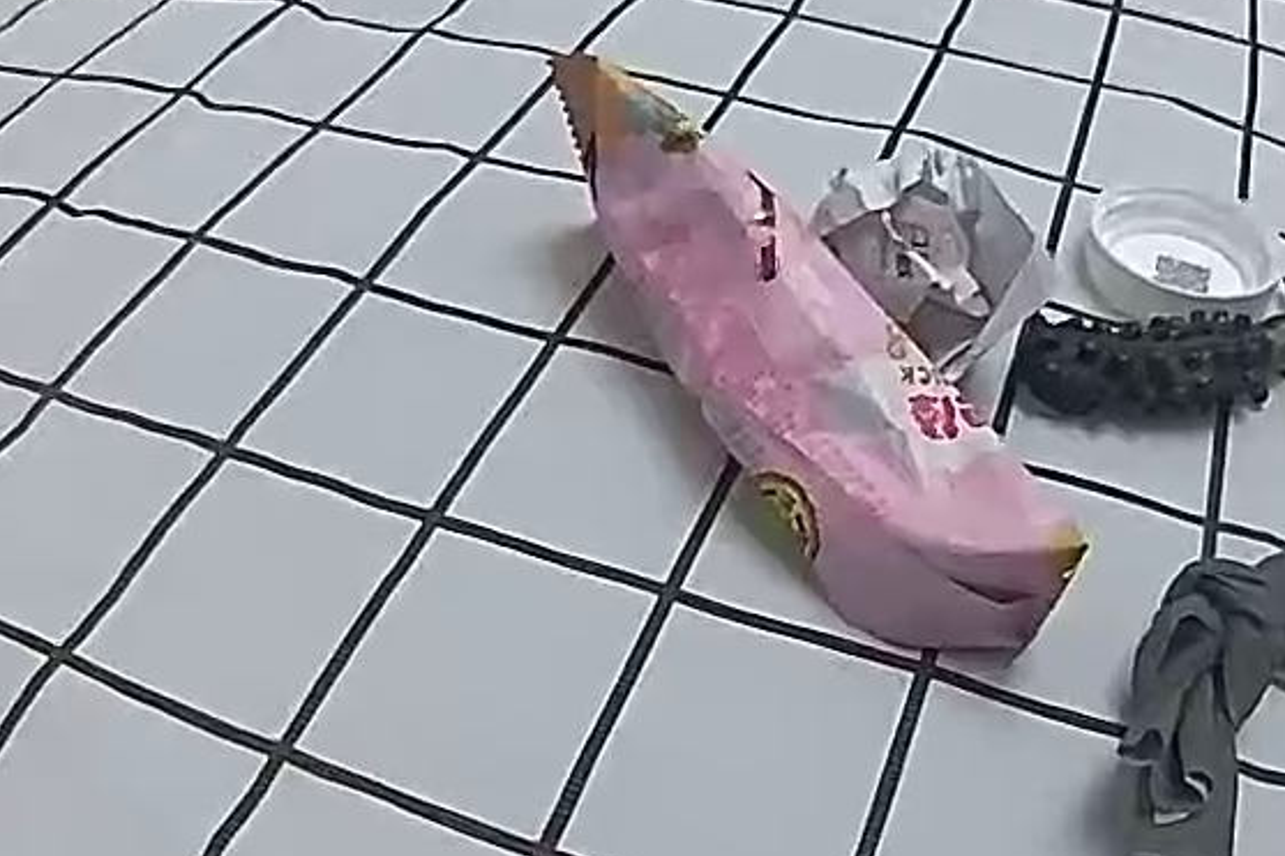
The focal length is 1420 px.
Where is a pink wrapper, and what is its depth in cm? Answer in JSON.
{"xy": [824, 374], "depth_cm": 21.4}
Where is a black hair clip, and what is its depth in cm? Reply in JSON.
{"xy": [1154, 363], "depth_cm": 24.0}
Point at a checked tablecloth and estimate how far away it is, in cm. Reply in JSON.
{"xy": [28, 487], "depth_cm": 21.5}
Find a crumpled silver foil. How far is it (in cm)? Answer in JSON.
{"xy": [926, 243], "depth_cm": 23.0}
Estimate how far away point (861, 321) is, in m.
0.22
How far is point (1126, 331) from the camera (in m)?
0.24
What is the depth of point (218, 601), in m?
0.20
